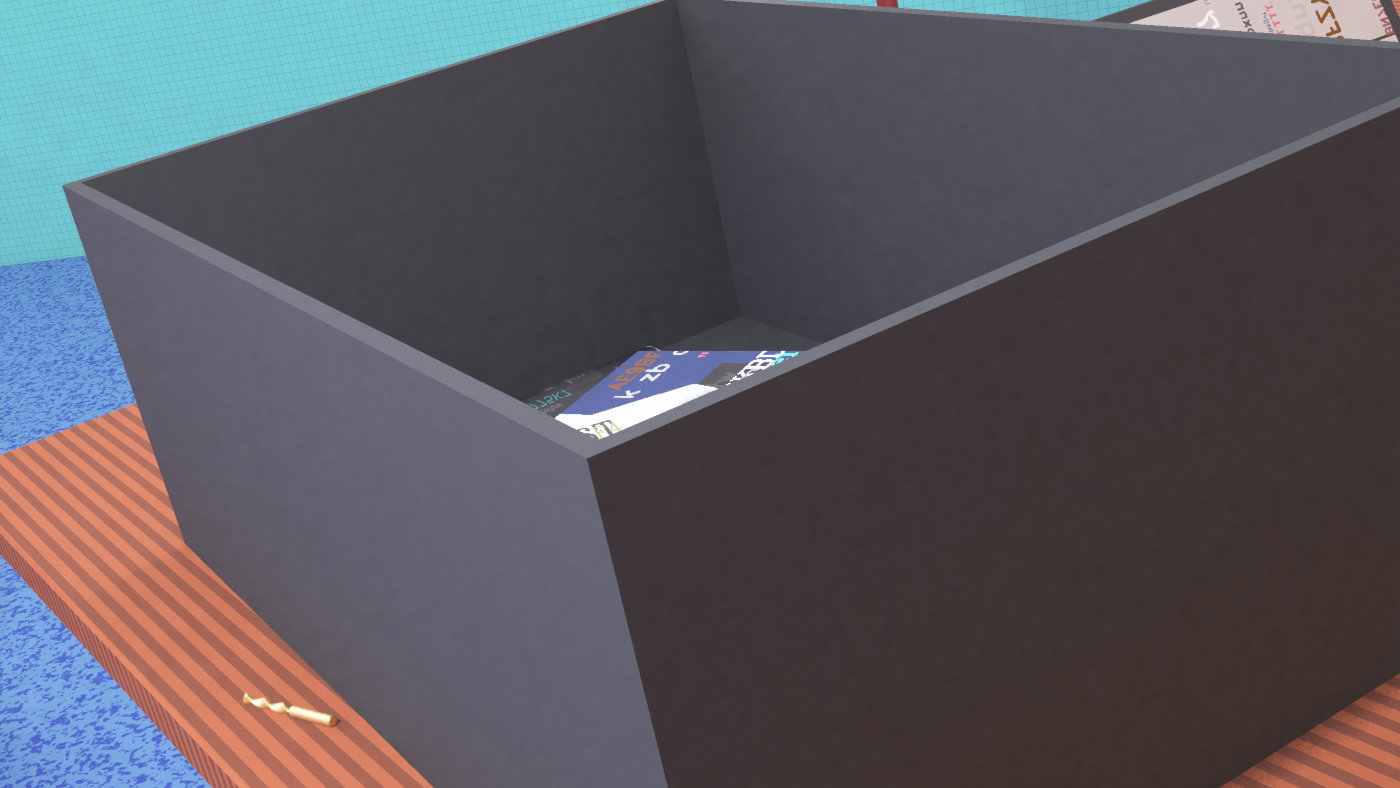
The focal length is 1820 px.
Is it the case that the surface at (x=894, y=183) is closer to the camera than the surface at (x=1067, y=79)? Answer yes or no.
No.
depth from camera for the surface at (x=1379, y=509)
Report lengths in m. A rough figure will do.
0.67m.
Could you tell me how far apart the surface at (x=901, y=392) and the surface at (x=766, y=45) really are, in m? A rough figure will do.
0.57m.
For this photo, is the surface at (x=901, y=392) or the surface at (x=555, y=363) closer to the camera?
The surface at (x=901, y=392).
Given the surface at (x=766, y=45) and the surface at (x=78, y=647), return the one closer to the camera.
The surface at (x=766, y=45).
Distance from the surface at (x=894, y=183) to the surface at (x=555, y=363), in m? A rough figure will do.
0.26m.
need distance the surface at (x=1379, y=509) to the surface at (x=78, y=647)
Report lengths in m. A rough figure will do.
2.12m.
